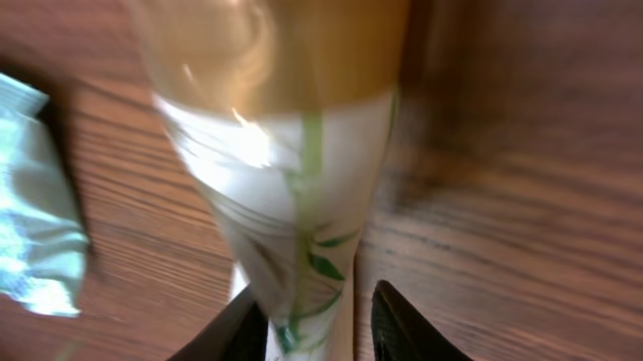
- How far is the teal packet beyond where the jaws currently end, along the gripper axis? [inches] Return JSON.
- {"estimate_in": 1.8}
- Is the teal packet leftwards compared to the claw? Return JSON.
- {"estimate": true}
